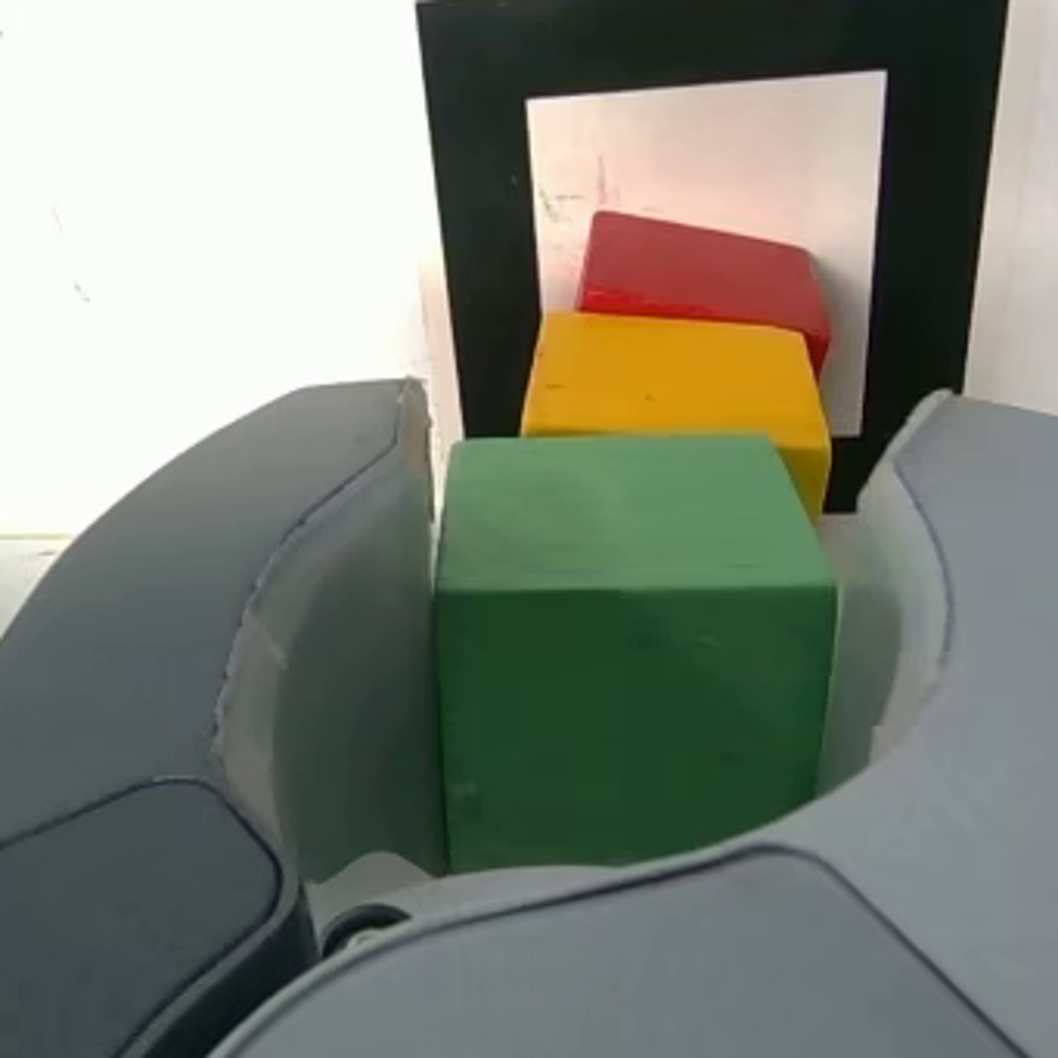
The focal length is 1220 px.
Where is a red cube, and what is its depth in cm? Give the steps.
Pixel: (646, 268)
Opposite edges: (587, 251), (827, 315)
Size in pixels = sqrt((827 - 587)^2 + (315 - 251)^2) = 248 px
True size: about 4.1 cm
Depth = focal length * true size / size in pixels = 1220 * 4.1 / 248 = 20.2 cm
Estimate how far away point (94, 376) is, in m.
0.26
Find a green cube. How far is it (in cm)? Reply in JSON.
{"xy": [715, 625], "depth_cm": 11.6}
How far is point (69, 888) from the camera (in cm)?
6.9
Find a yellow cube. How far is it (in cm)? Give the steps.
Pixel: (612, 376)
Opposite edges: (536, 348), (826, 430)
Size in pixels = sqrt((826 - 536)^2 + (430 - 348)^2) = 301 px
True size: about 4.4 cm
Depth = focal length * true size / size in pixels = 1220 * 4.4 / 301 = 17.8 cm
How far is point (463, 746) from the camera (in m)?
0.12
